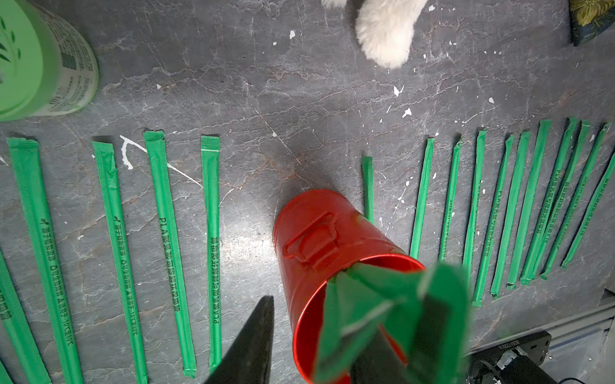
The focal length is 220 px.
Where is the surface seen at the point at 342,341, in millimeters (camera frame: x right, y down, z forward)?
(13, 49, 81)

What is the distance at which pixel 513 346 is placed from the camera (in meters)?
0.39

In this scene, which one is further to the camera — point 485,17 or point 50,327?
point 485,17

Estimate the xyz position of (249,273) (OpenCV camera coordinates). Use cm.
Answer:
(-5.9, 7.7, 23.2)

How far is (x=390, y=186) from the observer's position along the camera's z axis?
0.25 metres

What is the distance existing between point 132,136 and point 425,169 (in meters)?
0.28

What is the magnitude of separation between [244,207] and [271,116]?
8.2 centimetres

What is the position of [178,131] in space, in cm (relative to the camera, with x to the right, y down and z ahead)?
(-10.4, -4.6, 18.0)

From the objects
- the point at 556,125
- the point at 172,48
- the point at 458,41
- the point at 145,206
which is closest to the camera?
the point at 172,48

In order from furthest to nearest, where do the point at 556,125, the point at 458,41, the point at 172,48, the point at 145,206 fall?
the point at 556,125 > the point at 458,41 > the point at 145,206 > the point at 172,48

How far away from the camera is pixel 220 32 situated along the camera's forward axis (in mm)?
168

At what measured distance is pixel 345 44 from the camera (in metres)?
0.19

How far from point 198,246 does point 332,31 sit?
8.48 inches

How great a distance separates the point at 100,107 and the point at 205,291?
0.555 ft

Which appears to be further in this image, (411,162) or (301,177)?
(411,162)

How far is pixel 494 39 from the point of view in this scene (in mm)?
229

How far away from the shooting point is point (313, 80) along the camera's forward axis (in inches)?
7.66

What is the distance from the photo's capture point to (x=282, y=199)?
21.8 cm

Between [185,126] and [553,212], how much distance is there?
1.611ft

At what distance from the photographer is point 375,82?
0.21m

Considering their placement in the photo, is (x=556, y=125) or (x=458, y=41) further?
(x=556, y=125)

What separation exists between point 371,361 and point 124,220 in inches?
8.36

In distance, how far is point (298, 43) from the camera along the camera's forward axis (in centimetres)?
18.3
